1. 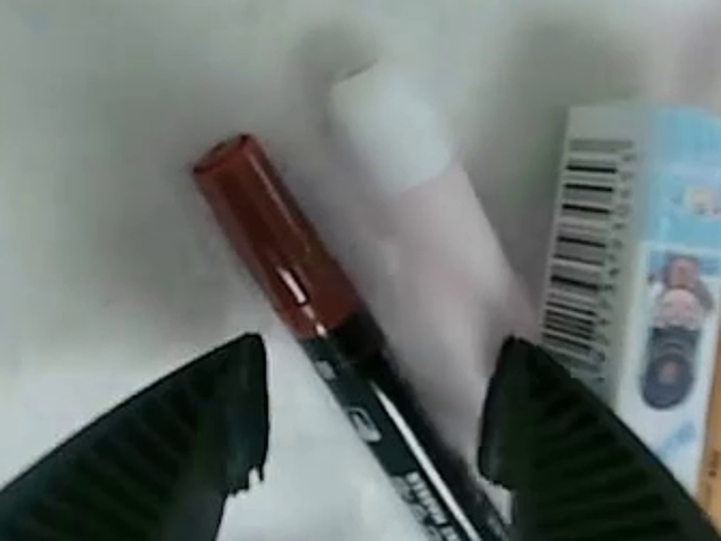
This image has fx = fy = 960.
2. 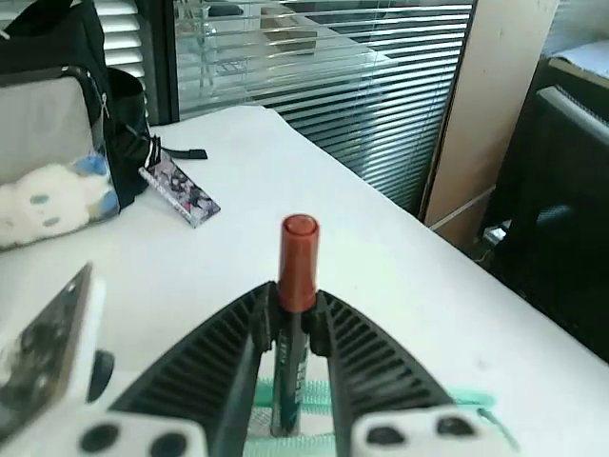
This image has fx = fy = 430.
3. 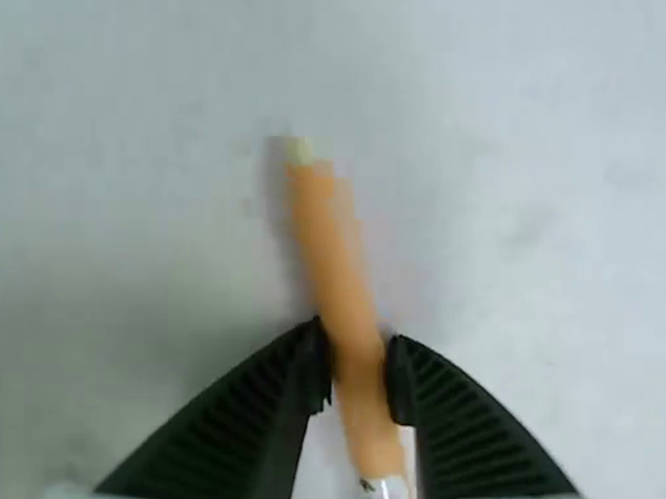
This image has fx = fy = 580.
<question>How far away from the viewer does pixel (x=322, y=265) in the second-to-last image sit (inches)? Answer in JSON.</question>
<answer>{"estimate_in": 19.9}</answer>
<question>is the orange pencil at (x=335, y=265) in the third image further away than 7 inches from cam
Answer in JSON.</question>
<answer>{"estimate": false}</answer>
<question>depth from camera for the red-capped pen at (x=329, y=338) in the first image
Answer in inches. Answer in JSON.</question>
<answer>{"estimate_in": 4.8}</answer>
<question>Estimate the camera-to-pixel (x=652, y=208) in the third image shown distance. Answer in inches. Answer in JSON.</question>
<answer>{"estimate_in": 4.8}</answer>
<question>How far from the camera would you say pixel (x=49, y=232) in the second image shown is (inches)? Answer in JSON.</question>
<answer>{"estimate_in": 18.1}</answer>
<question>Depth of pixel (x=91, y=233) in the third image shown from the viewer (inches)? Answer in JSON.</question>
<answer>{"estimate_in": 4.5}</answer>
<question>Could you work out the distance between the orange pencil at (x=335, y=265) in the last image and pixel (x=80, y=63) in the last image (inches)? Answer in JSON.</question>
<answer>{"estimate_in": 2.3}</answer>
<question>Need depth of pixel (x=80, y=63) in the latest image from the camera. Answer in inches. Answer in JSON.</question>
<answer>{"estimate_in": 4.2}</answer>
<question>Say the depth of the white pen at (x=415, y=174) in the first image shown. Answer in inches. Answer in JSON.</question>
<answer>{"estimate_in": 4.6}</answer>
